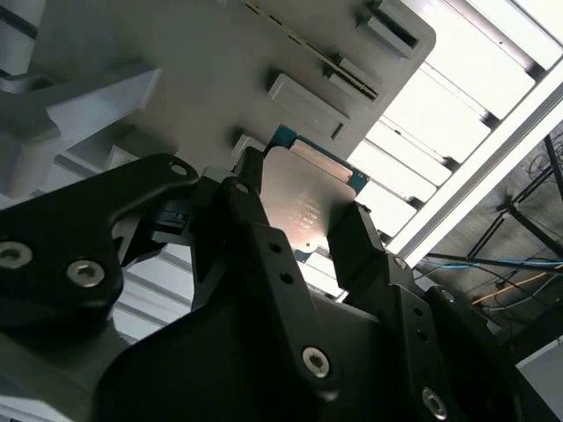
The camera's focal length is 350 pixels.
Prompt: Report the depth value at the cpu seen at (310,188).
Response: Somewhere near 14.4 centimeters.

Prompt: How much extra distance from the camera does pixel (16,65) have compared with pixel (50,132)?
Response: Something like 11.7 centimeters.

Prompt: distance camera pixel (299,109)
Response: Approximately 22.8 centimeters.

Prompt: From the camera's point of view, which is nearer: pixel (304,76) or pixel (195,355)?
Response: The nearer one is pixel (195,355).

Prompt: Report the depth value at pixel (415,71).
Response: Roughly 22.7 centimeters from the viewpoint.

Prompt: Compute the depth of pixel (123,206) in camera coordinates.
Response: 8.1 centimeters.

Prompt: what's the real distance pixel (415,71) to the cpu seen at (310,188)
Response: About 14.0 centimeters apart.

